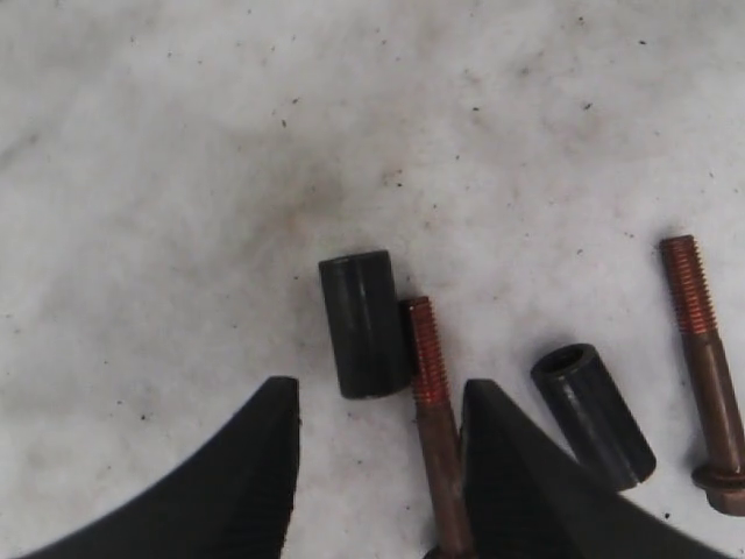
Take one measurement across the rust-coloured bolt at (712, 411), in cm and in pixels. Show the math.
Actual span ≈ 7.3 cm
Edge pixels: (687, 235), (727, 513)
Apparent span = sqrt((727 - 687)^2 + (513 - 235)^2) = 281 px
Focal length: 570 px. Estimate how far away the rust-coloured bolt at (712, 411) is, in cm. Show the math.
Depth = focal length * actual span / apparent span = 570 * 7.3 / 281 = 14.8 cm
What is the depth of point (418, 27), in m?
0.152
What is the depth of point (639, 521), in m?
0.070
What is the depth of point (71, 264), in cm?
13.7
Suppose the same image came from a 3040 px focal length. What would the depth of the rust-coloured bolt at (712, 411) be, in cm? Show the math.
Depth = focal length * actual span / apparent span = 3040 * 7.3 / 281 = 79.0 cm
